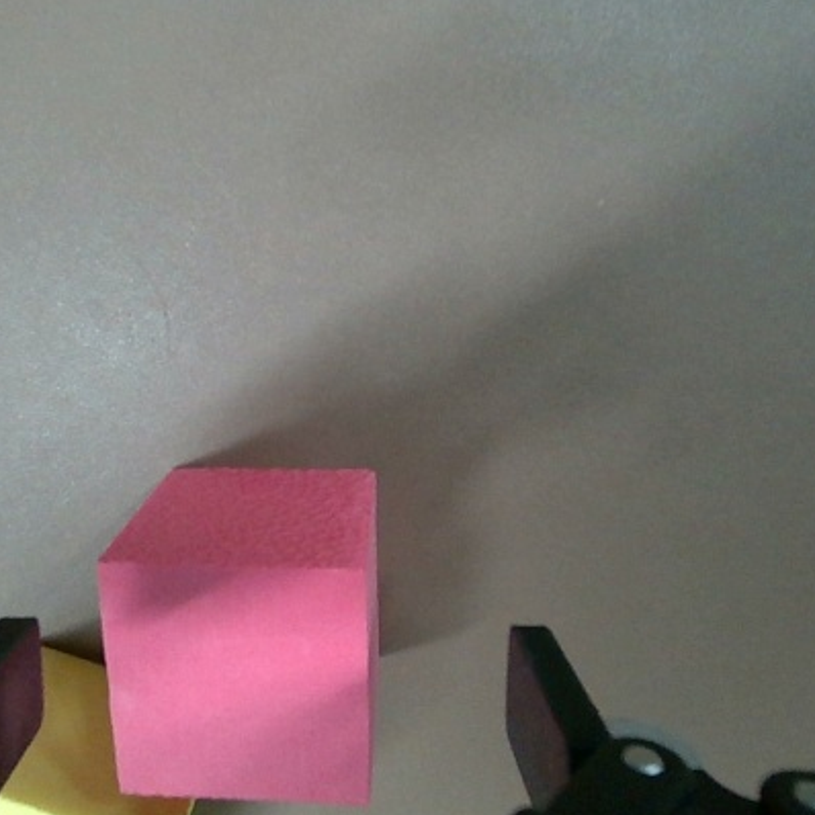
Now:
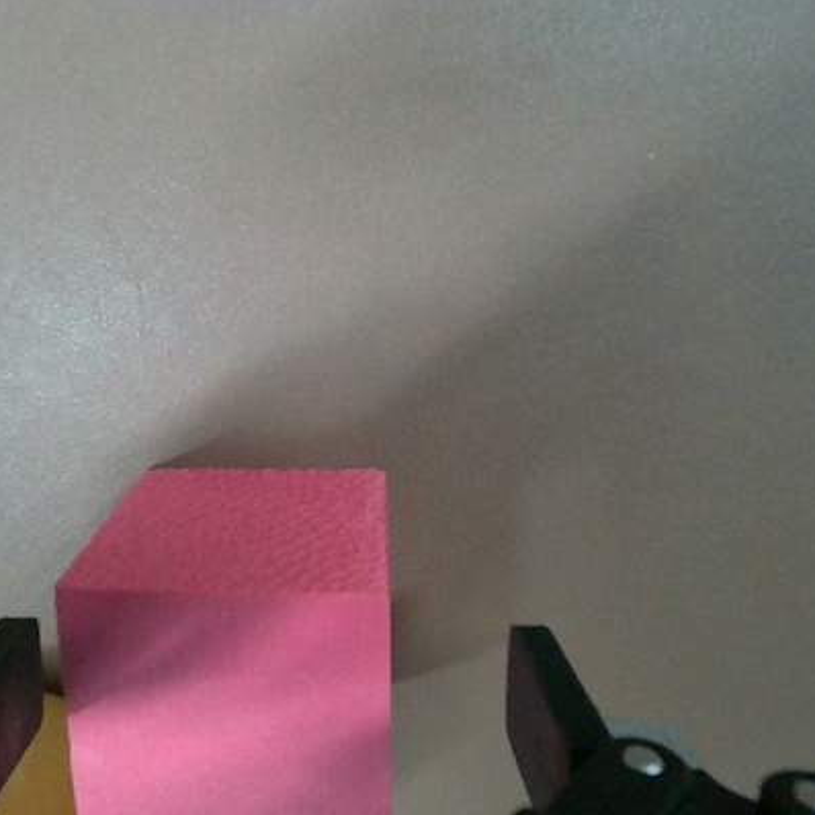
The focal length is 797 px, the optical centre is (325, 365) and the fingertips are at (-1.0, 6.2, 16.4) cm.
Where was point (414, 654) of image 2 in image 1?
[402, 630]
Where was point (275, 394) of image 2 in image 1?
[282, 404]
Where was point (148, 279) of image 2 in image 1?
[173, 307]
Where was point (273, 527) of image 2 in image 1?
[276, 516]
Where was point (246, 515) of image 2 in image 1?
[254, 506]
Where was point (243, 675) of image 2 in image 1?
[249, 636]
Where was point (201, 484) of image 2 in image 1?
[218, 481]
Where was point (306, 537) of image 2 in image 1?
[302, 524]
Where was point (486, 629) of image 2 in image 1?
[466, 610]
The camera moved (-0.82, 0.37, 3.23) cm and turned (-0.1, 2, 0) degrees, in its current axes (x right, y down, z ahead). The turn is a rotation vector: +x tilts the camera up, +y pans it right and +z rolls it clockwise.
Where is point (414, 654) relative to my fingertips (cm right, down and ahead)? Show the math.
Same point in image 1: (402, 630)
Lens distortion: small
Without the rotation = (402, 630) rotated by (0.1, -2, 0) degrees = (374, 628)
Shift in x = 374 - 414 = -40 px
Pixels from centre = 374 - 325 = 49 px
Depth = (focal length * move right - pixels from centre * move ahead) / shift = (797 * (-0.82) - 49 * 3.23) / (-40) = (-653.54 - 158.27) / (-40) = -811.81 / (-40) = 20.3 cm
Right of the camera = (x - centre x) * depth / focal length = (414 - 325) * 20.3 / 797 = 2.3 cm
Down from the camera = (y - centre y) * depth / focal length = (654 - 365) * 20.3 / 797 = 7.4 cm
From the fingertips = (right, down, depth) - fingertips = (2.3, 7.4, 20.3) - (-1.0, 6.2, 16.4) = (3.3, 1.2, 3.9) cm
Would closing now pinch that exact spot? no
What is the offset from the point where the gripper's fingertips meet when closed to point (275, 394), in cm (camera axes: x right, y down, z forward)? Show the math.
Same point in image 1: (282, 404)
Lens distortion: small
Without the rotation = (282, 404) rotated by (0.1, -2, 0) degrees = (254, 403)
Shift in x = 254 - 275 = -21 px
Pixels from centre = 254 - 325 = -71 px
Depth = (focal length * move right - pixels from centre * move ahead) / shift = (797 * (-0.82) - (-71) * 3.23) / (-21) = (-653.54 - (-229.33)) / (-21) = -424.21 / (-21) = 20.2 cm
Right of the camera = (x - centre x) * depth / focal length = (275 - 325) * 20.2 / 797 = -1.3 cm
Down from the camera = (y - centre y) * depth / focal length = (394 - 365) * 20.2 / 797 = 0.7 cm
From the fingertips = (right, down, depth) - fingertips = (-1.3, 0.7, 20.2) - (-1.0, 6.2, 16.4) = (-0.3, -5.5, 3.8) cm
Would closing now pinch that exact spot? no
